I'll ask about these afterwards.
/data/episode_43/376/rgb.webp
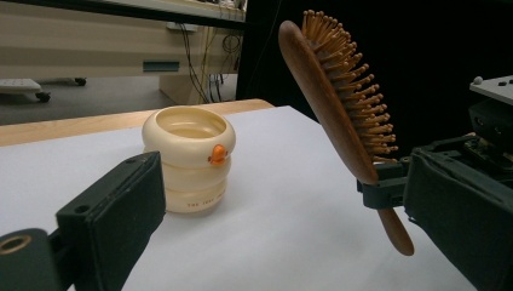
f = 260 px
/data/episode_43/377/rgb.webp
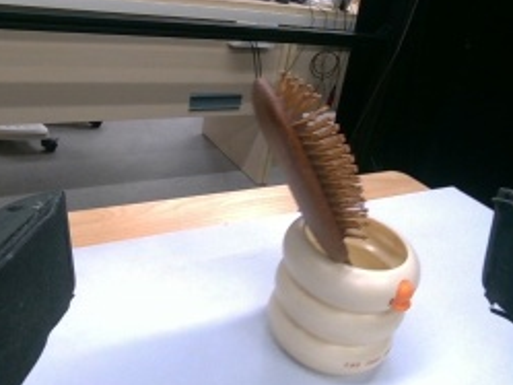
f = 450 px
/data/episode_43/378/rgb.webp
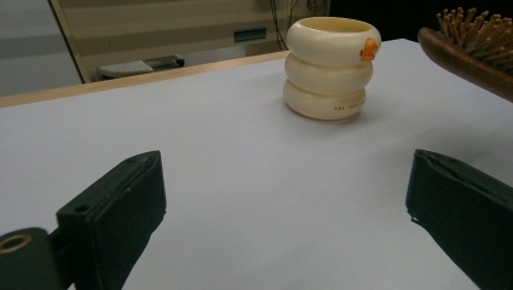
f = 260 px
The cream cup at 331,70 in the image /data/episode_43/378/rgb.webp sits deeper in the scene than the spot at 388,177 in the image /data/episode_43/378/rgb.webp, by 1.6 inches.
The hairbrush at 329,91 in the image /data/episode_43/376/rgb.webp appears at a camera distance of 6.3 inches.
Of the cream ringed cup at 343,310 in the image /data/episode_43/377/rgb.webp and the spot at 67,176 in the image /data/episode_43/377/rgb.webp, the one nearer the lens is the cream ringed cup at 343,310 in the image /data/episode_43/377/rgb.webp.
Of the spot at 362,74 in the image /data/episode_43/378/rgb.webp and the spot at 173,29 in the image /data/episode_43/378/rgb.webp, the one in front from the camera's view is the spot at 362,74 in the image /data/episode_43/378/rgb.webp.
